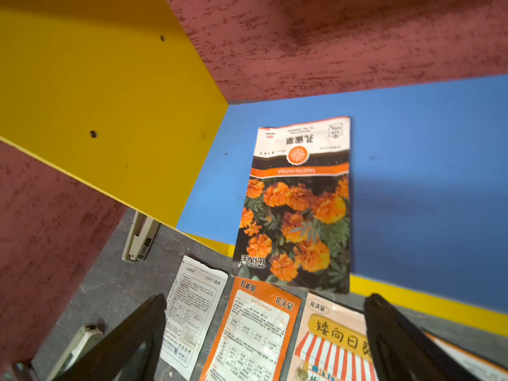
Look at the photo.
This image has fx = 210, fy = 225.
Counting only the direction the gripper points, the blue board at (455, 181) is ahead of the jaw tips by 97 mm.
The lateral shift required before the jaws line up with the blue board at (455, 181) is 159 mm right.
